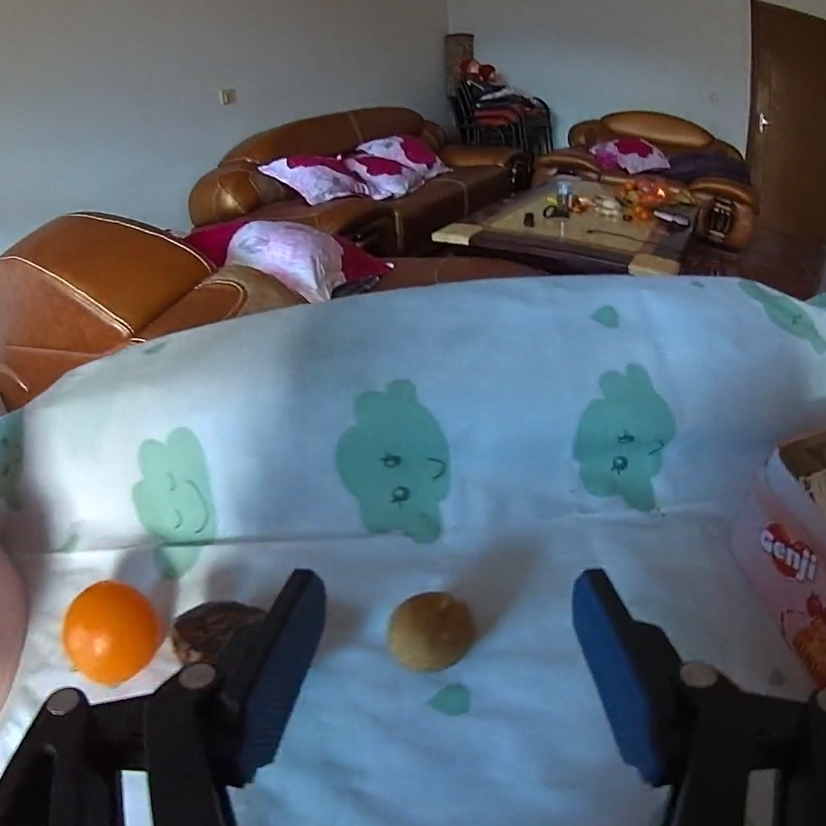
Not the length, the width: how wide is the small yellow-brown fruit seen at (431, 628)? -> 1.1 inches.
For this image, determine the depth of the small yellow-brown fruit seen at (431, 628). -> 5.5 inches.
